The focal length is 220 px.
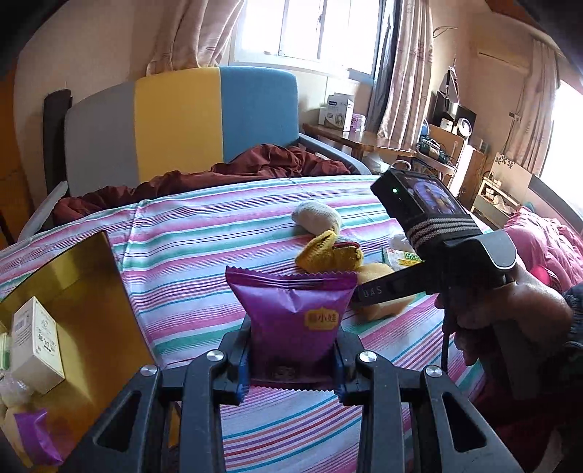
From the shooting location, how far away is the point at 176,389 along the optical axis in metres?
0.062

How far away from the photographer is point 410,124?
134.6cm

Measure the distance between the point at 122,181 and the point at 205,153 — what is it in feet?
1.278

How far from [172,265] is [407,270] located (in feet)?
0.872

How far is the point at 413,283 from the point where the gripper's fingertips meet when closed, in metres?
0.087

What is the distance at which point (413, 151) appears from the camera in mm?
1118

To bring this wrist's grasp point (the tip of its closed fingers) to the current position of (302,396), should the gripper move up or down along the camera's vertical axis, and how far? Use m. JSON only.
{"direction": "down", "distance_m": 0.087}

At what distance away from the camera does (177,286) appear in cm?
24.1

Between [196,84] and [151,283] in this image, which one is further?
[196,84]

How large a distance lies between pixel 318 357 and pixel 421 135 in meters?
2.131

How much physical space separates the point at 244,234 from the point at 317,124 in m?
1.291

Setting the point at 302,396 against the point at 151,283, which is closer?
the point at 302,396

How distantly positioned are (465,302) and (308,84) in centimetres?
149.9

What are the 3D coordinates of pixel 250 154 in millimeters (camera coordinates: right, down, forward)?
(-117, -297, 613)

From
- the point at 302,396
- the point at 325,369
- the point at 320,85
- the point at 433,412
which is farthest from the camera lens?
the point at 320,85

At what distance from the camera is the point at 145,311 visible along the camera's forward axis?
0.210 metres

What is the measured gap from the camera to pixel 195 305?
22.4 cm

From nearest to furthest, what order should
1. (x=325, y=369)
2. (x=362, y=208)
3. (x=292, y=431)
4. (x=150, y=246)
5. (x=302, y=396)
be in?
(x=325, y=369) < (x=292, y=431) < (x=302, y=396) < (x=150, y=246) < (x=362, y=208)

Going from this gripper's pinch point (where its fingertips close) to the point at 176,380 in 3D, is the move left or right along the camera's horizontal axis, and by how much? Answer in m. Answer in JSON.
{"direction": "left", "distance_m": 0.041}

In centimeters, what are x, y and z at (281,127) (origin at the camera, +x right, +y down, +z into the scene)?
(-3.7, -59.7, 93.2)

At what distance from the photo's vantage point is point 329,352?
88 millimetres

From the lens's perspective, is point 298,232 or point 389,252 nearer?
point 389,252

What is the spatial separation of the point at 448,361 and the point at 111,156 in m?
1.155

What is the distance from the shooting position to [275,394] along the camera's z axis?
6.43 inches

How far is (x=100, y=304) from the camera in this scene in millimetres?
198

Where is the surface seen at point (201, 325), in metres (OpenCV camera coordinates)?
(-0.090, 0.072, 0.207)

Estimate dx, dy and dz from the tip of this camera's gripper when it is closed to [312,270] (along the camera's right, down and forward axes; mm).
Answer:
(29, -15, 146)
